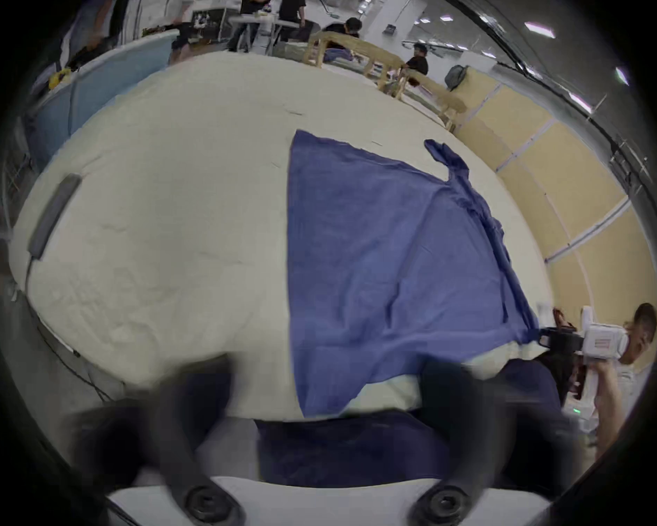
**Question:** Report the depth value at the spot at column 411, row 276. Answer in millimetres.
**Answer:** 232 millimetres

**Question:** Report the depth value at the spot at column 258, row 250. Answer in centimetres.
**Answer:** 18.6 centimetres

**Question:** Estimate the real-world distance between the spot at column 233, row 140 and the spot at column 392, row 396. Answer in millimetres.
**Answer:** 387 millimetres

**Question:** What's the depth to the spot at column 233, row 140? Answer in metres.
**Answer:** 0.236 metres

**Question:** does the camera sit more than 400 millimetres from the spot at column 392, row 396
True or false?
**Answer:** false

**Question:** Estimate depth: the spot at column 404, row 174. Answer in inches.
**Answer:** 13.6 inches

